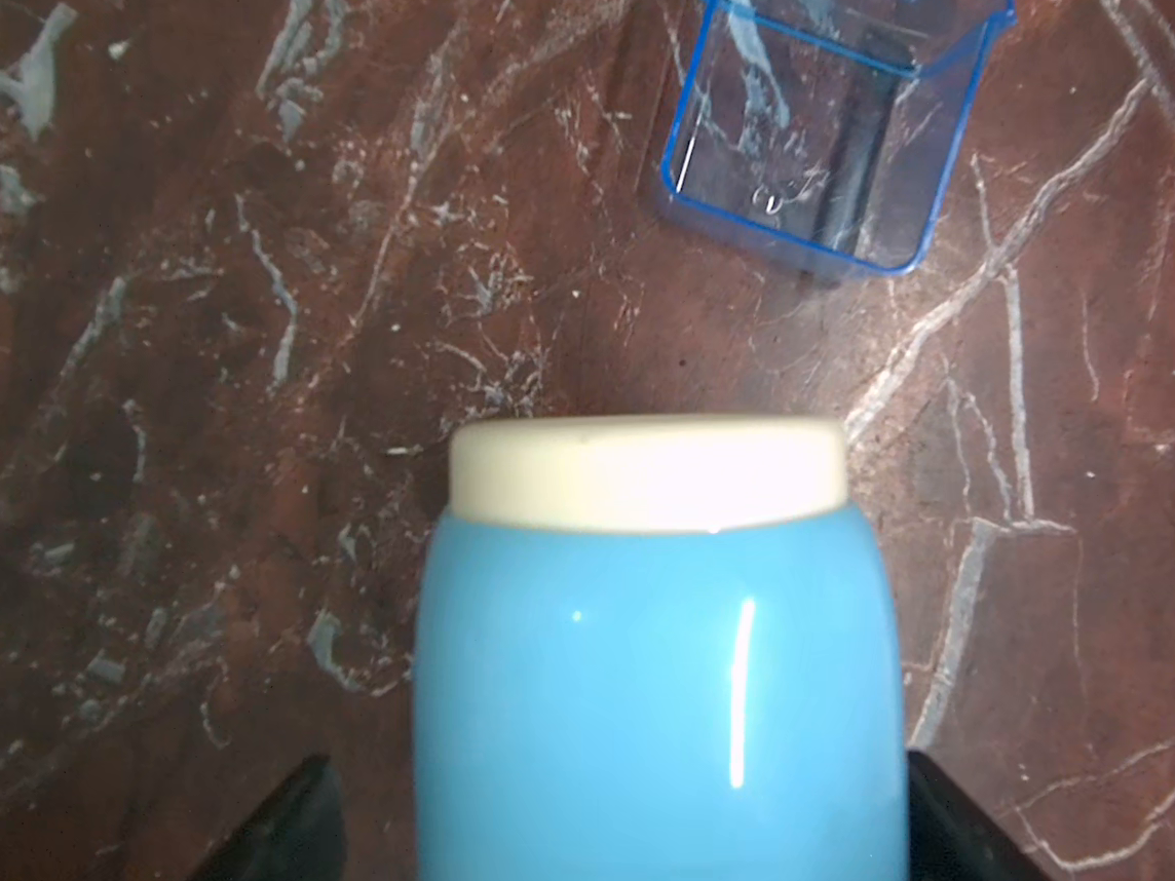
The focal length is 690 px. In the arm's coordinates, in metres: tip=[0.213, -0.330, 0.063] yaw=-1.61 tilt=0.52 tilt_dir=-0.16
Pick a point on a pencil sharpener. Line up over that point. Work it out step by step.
Pencil sharpener: pixel (657, 684)
Going straight down, the gripper lands at: (614, 779)
Error right in the image ≈ 0.002 m
Error up in the image ≈ 0.023 m
Image right, in the arm's axes = (cos(yaw), sin(yaw)) = (cos(-1.61), sin(-1.61)) = (-0.039, -0.999)
Image up, in the arm's axes = (-sin(yaw), cos(yaw)) = (0.999, -0.039)
Move = error right * image right + error up * image up = 0.002 * (-0.039, -0.999) + 0.023 * (0.999, -0.039) = (0.023, -0.003) m
Target = tip + move = (0.213, -0.330) + (0.023, -0.003) = (0.236, -0.333) m
Distance to move = sqrt(0.023^2 + (-0.003)^2) = 0.023 m
Lined up before moving (within 0.02 m)? 0.023 >= 0.02, so no
